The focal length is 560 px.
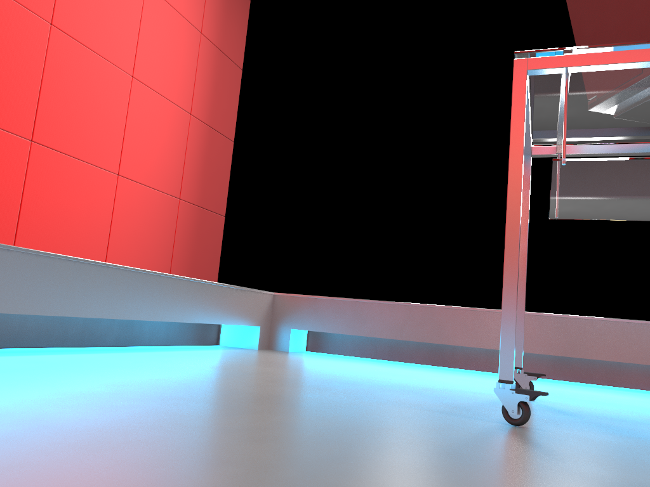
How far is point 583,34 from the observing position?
1.31 meters

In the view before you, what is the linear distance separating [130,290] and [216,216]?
191 cm

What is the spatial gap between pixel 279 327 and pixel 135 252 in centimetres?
89

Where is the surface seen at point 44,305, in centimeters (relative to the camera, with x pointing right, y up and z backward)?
(-68, -15, -136)

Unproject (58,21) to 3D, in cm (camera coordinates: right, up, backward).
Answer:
(-111, 93, -235)

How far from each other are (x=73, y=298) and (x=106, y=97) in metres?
1.48

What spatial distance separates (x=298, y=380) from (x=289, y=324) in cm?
112

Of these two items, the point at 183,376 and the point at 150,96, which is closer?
the point at 183,376

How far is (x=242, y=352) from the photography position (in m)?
2.14

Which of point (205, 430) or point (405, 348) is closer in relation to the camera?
point (205, 430)

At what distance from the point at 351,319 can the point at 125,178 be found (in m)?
1.32

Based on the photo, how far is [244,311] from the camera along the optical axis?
228 cm

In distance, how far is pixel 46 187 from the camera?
2.32m

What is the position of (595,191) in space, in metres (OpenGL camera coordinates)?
(0.58, 0.11, -1.20)

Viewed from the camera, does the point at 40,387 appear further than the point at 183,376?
No

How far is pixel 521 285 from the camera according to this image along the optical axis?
1498 mm

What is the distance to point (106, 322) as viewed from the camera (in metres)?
1.84

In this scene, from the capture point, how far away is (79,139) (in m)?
2.47

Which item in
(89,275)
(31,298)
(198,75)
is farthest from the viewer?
(198,75)

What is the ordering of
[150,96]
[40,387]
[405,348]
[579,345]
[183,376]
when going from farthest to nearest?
[150,96] > [405,348] > [579,345] > [183,376] > [40,387]

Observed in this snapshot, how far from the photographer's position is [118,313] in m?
1.60

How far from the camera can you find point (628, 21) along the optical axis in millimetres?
1165

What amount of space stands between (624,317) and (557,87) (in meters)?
1.93
